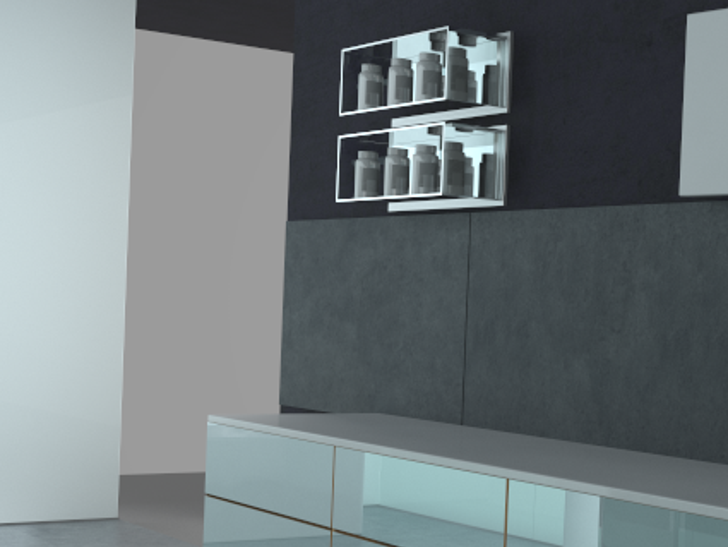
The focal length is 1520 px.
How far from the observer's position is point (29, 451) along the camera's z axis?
10.2 metres

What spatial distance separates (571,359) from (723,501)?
1567 millimetres

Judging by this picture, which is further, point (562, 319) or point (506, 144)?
point (506, 144)

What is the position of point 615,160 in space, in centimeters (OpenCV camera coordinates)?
(81, -37, 486)

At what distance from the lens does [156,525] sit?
407 inches

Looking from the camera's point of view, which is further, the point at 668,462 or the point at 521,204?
the point at 521,204

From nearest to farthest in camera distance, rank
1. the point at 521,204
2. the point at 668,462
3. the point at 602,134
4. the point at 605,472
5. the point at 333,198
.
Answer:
the point at 605,472
the point at 668,462
the point at 602,134
the point at 521,204
the point at 333,198

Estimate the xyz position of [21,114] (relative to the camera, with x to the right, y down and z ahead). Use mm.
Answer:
(-2163, -1009, 10137)

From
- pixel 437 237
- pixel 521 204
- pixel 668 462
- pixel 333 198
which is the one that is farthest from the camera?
pixel 333 198

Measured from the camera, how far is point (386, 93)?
5.98 metres

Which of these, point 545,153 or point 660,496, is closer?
point 660,496

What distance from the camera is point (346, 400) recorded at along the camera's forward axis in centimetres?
622

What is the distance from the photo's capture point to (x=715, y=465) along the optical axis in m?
4.29

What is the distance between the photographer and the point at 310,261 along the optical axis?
6.53 meters

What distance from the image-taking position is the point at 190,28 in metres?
13.3

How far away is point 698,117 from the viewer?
4355 mm

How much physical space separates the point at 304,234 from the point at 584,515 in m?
3.06

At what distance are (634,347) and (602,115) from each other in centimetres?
78

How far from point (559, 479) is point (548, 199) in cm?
153

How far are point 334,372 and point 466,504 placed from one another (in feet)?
7.14

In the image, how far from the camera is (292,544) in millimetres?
5045

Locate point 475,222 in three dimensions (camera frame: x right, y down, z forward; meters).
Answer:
(0.40, -0.19, 5.49)

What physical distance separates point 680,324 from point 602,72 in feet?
3.05
